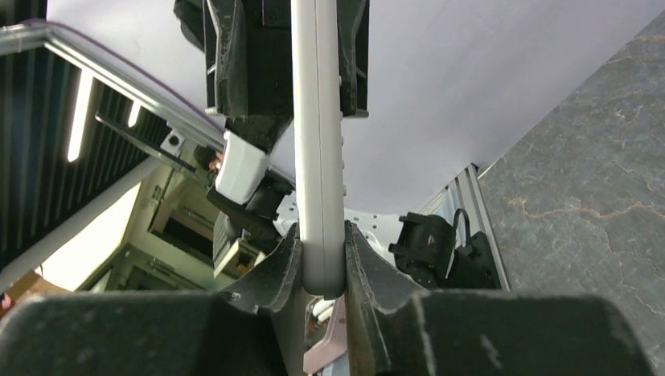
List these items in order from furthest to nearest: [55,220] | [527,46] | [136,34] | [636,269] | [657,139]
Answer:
[55,220] > [136,34] > [527,46] > [657,139] > [636,269]

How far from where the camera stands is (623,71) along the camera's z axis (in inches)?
19.62

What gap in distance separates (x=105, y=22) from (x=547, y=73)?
0.875 metres

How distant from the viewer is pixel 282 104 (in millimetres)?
209

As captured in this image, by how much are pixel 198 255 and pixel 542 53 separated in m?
4.981

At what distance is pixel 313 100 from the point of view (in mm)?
114

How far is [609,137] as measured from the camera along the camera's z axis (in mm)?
454

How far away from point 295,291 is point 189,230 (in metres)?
5.316

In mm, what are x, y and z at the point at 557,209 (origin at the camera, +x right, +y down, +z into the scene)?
(301, 28, 464)

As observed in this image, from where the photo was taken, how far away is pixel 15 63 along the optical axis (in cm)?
219.8

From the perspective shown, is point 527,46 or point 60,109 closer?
point 527,46

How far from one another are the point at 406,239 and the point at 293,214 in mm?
174

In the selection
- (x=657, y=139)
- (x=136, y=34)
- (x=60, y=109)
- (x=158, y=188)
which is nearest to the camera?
(x=657, y=139)

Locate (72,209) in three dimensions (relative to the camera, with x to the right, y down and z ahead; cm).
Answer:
(-291.2, 23.9, 382.7)

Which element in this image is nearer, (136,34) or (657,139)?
(657,139)

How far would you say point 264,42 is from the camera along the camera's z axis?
20.1 cm

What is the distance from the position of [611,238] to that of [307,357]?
2.113 feet

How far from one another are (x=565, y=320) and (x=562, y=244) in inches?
18.74

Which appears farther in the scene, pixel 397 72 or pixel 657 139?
pixel 397 72

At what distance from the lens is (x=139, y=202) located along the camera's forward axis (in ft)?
15.266

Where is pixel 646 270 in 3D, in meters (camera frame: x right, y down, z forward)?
(0.297, 0.078, 0.330)

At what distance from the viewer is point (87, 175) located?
373.9 cm

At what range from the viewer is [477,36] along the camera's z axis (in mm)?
608
